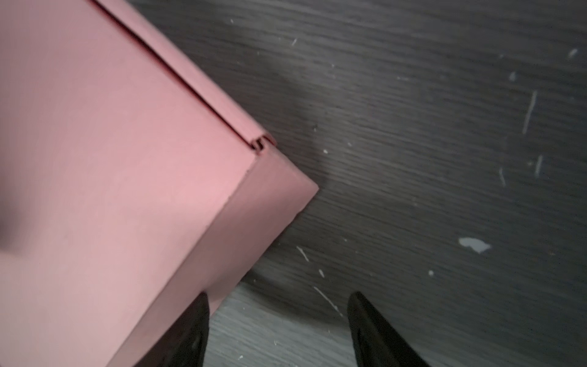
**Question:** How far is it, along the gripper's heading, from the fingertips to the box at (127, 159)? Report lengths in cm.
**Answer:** 0.7 centimeters.

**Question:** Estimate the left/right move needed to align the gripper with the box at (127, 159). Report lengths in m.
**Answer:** Left by 0.052 meters.

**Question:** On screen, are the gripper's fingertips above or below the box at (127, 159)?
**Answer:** Below.

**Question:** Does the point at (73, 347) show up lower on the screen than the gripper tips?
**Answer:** Yes.

